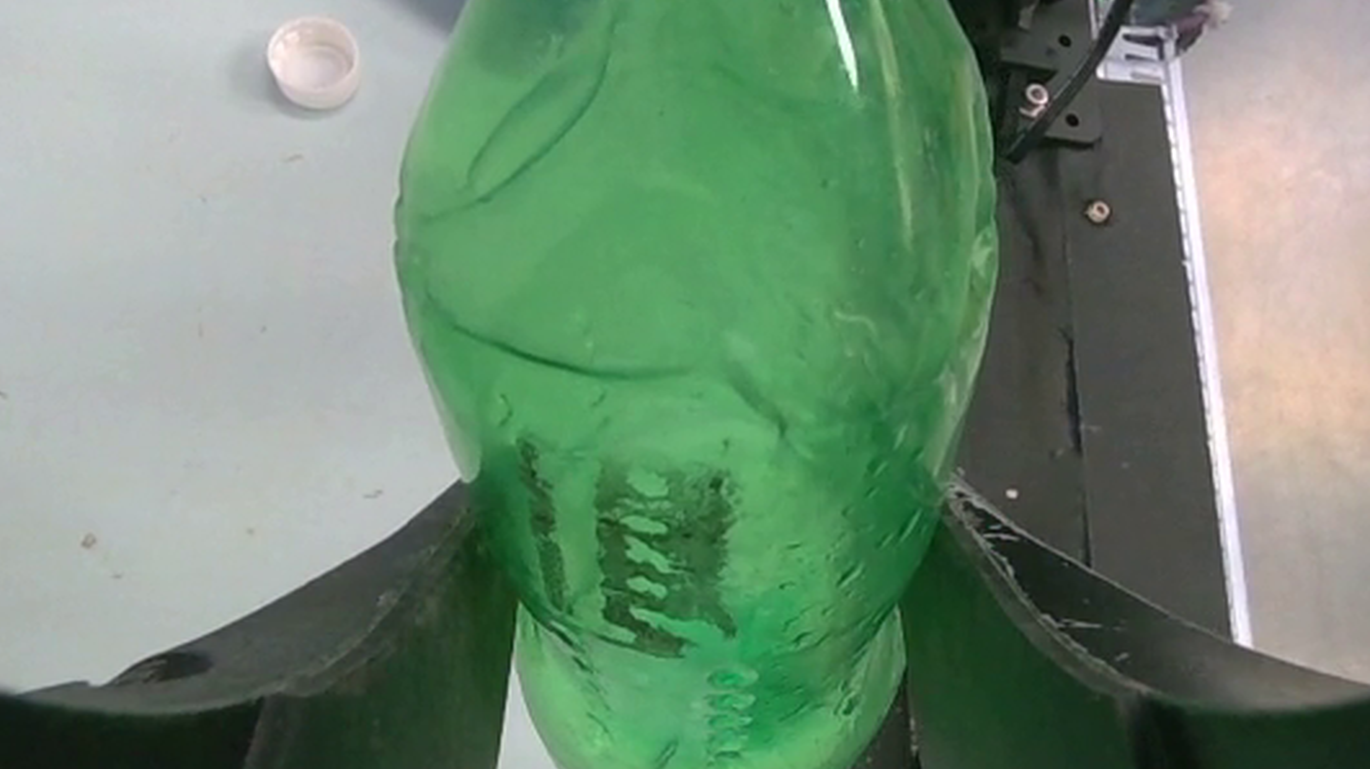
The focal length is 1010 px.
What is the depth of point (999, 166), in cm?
42.0
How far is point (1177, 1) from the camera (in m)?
0.471
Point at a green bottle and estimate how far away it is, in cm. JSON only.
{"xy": [697, 259], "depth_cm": 8.7}
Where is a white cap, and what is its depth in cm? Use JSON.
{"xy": [313, 52], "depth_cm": 36.7}
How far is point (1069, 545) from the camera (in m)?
0.377
